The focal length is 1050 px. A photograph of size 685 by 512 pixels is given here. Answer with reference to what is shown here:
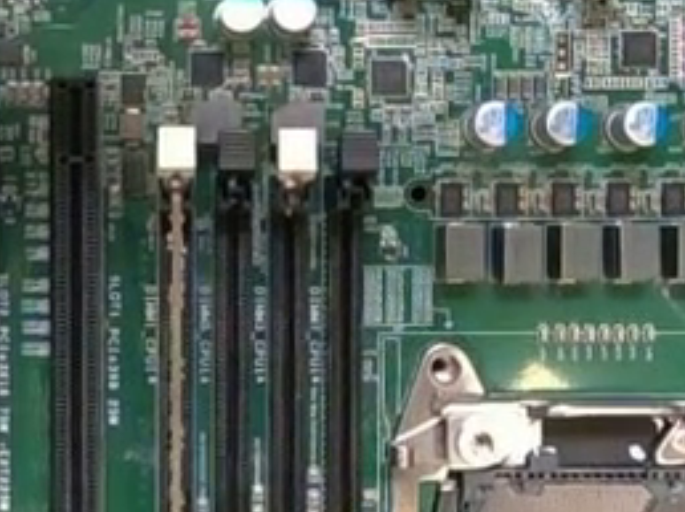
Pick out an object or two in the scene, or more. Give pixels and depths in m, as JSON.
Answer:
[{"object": "ram", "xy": [179, 359], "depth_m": 0.192}]

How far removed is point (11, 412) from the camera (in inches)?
7.42

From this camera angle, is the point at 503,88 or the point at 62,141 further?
the point at 503,88

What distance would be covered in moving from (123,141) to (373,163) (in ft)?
0.154

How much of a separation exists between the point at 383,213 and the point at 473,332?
1.10 inches

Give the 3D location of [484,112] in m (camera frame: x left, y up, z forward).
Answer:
(-0.024, 0.026, 0.194)

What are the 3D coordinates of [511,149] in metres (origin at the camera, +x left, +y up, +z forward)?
(-0.030, 0.020, 0.203)

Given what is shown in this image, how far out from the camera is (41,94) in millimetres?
188

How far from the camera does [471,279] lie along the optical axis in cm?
19.7

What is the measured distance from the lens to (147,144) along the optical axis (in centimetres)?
19.2

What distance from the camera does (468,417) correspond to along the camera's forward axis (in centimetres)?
20.0

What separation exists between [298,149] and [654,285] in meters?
0.075

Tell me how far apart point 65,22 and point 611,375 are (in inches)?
4.78

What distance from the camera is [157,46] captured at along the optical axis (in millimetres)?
192

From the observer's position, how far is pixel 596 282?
206mm

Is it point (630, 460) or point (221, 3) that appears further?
point (630, 460)

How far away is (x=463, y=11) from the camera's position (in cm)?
20.2
